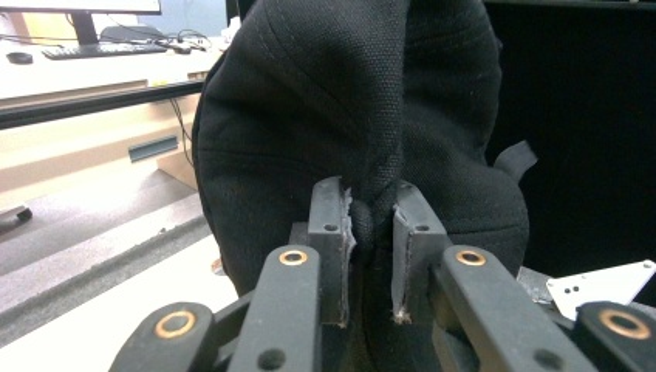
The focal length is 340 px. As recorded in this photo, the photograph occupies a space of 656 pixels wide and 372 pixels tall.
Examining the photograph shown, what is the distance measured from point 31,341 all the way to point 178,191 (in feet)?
4.48

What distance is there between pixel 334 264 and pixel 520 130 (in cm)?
114.3

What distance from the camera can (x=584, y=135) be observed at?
950 mm

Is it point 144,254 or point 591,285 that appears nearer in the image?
point 591,285

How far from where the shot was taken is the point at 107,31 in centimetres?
149.8

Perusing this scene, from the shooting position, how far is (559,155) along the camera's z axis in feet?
3.31

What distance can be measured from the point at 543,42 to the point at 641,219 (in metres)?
0.58

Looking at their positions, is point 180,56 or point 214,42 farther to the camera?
point 214,42

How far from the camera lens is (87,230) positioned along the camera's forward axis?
1.41 m

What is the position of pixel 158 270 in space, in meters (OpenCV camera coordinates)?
(-0.267, 0.132, 0.526)

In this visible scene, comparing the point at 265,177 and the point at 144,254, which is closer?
the point at 265,177

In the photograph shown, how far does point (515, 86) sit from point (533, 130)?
147mm

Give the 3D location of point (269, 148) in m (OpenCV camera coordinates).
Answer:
(-0.024, -0.015, 0.136)

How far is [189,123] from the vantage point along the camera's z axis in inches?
56.27

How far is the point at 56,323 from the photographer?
1.425 ft

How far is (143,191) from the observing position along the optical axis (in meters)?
1.69

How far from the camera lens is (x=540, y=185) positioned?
107.4 cm

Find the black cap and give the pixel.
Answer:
[348, 117]
